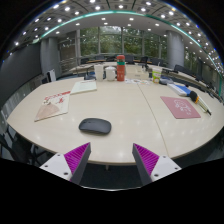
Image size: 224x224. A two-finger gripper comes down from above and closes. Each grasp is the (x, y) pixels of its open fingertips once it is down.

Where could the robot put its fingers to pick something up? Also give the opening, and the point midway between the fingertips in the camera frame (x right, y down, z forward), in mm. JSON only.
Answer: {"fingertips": [[94, 137], [110, 120]], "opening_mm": 90, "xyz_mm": [-29, 56, 287]}

